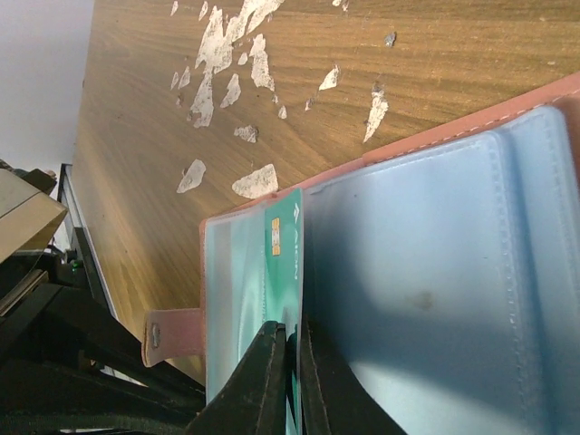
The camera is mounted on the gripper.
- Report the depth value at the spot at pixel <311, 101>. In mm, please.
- The depth is 122 millimetres.
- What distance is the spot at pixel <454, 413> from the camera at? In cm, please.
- The spot at pixel <454, 413> sits about 7.5 centimetres away.
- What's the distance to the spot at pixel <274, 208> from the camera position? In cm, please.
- Depth: 10.9 centimetres.
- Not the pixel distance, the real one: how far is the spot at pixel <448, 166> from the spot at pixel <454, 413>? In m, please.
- Roughly 0.054 metres.
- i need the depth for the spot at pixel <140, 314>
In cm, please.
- 24.7 centimetres from the camera.
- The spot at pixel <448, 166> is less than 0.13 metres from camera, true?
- Yes
